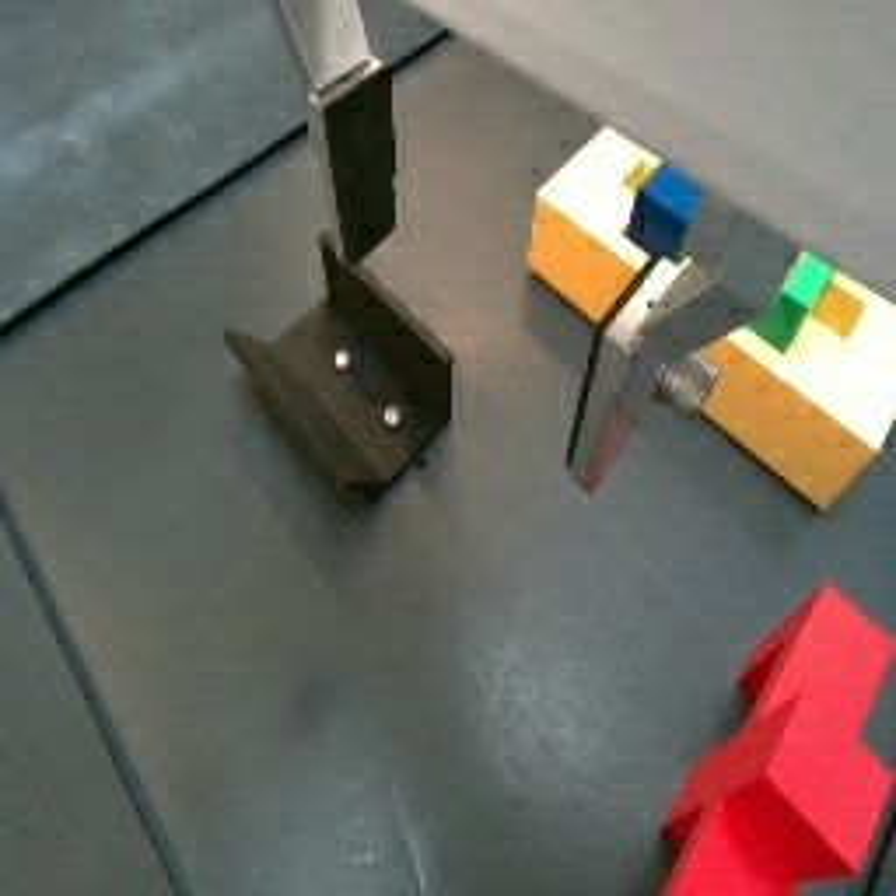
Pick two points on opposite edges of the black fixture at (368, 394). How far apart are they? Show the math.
Real span: about 11.9 cm
Endpoints: (298, 321), (422, 450)
Apparent span = sqrt((422 - 298)^2 + (450 - 321)^2) = 179 px
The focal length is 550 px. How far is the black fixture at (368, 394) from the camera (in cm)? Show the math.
Distance = focal length * real span / apparent span = 550 * 11.9 / 179 = 36.6 cm
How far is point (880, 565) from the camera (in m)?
0.316
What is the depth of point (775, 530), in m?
0.326
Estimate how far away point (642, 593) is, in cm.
31.0
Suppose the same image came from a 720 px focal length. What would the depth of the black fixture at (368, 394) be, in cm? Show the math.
Distance = focal length * real span / apparent span = 720 * 11.9 / 179 = 47.9 cm
